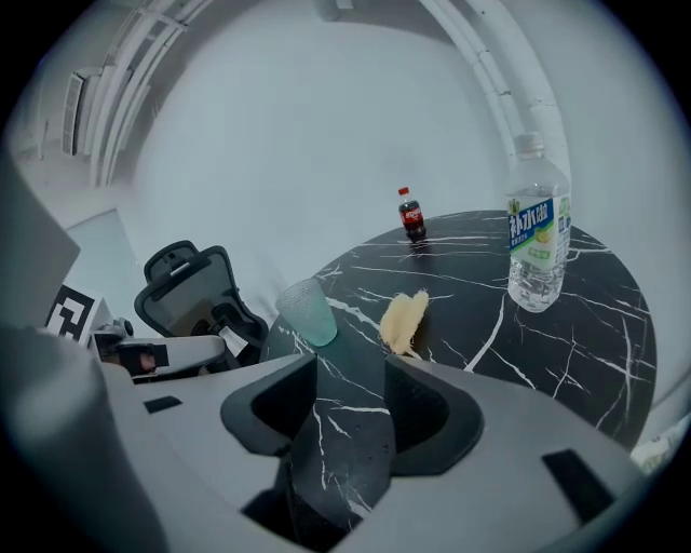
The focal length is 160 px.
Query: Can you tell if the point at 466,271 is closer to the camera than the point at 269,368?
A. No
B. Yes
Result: A
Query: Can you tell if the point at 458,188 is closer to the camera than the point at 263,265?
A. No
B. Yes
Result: B
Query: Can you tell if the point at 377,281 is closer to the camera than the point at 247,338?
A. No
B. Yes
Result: B
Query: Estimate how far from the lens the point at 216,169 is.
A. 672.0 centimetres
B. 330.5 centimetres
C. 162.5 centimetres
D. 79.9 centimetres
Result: D
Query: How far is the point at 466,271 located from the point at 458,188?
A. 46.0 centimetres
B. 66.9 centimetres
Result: B
